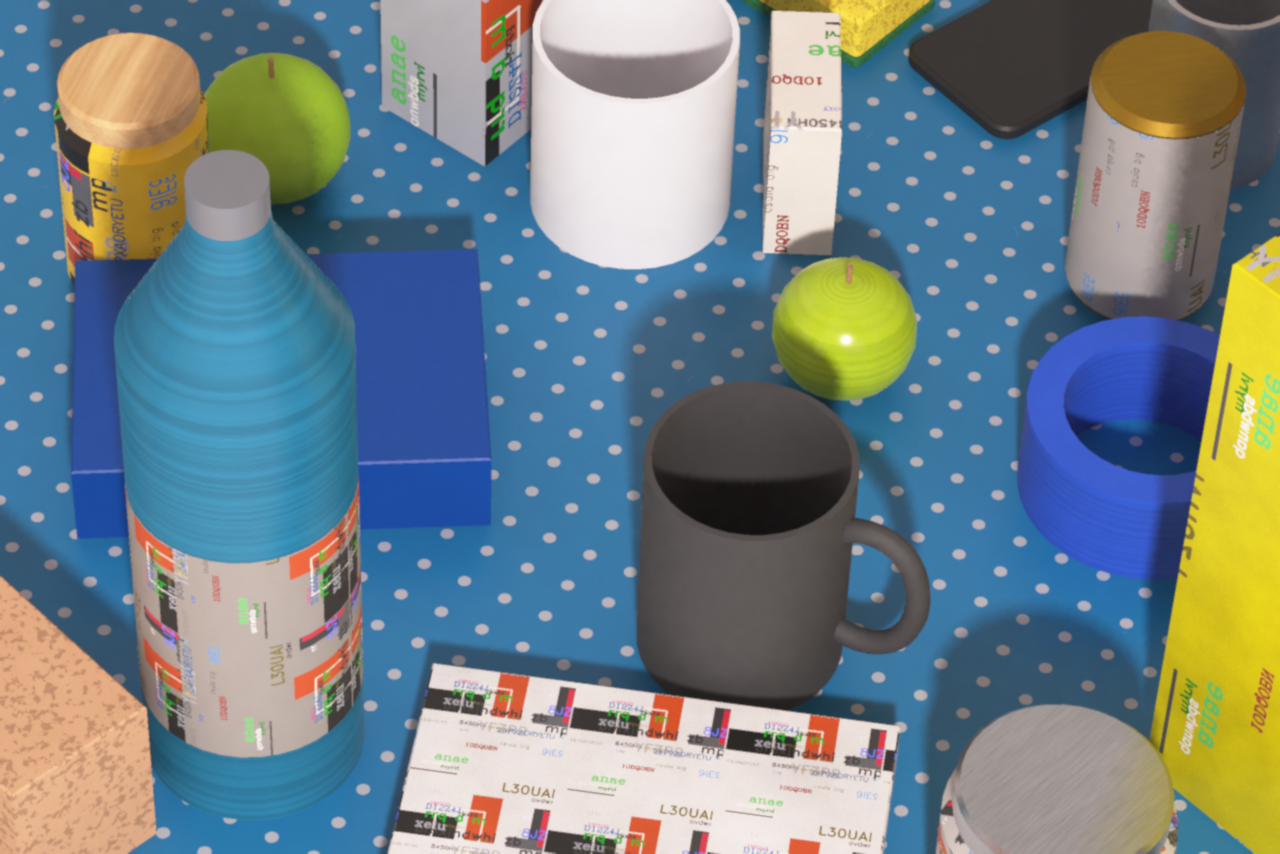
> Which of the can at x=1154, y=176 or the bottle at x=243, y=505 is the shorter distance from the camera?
the bottle
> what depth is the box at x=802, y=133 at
1.99 m
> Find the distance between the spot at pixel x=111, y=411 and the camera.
1.91 m
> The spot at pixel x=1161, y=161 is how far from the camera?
1.94 m
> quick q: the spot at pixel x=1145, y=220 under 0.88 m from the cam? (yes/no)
no
